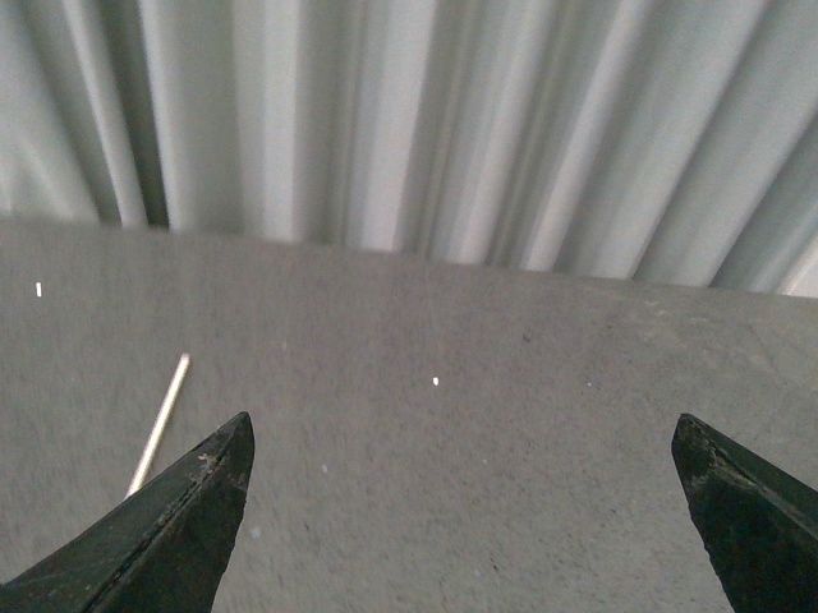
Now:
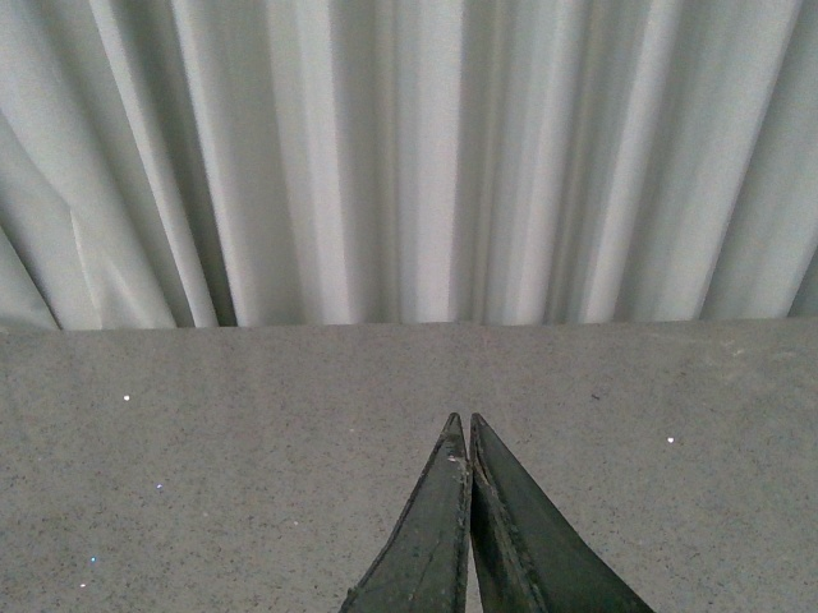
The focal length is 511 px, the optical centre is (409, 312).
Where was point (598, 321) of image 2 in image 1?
[539, 269]
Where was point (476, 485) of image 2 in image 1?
on the gripper
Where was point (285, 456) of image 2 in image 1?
[212, 364]
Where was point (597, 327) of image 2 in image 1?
[536, 275]
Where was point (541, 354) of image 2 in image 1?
[480, 293]
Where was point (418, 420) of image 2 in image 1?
[352, 343]
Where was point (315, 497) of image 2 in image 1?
[240, 405]
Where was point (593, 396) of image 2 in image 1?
[524, 338]
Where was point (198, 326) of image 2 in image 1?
[125, 223]
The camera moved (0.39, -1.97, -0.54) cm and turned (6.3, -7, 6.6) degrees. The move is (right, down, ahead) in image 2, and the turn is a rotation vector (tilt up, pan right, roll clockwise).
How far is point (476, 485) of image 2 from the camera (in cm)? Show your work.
In image 1: it moves with the camera, so can't triangulate
Depth by eye: about 8.2 cm
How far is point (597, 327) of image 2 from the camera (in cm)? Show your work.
In image 1: (536, 275)
Lens distortion: small
Corrected for the turn = (536, 275) rotated by (-6.3, 7, -6.6) degrees = (602, 312)
Shift in y = 312 - 327 = -15 px
Pixels from centre = 312 - 312 = 0 px
Depth = (focal length * move down - pixels from centre * move ahead) / shift = (511 * (-1.97) - 0 * (-0.54)) / (-15) = (-1006.67 - 0) / (-15) = -1006.67 / (-15) = 67.1 cm
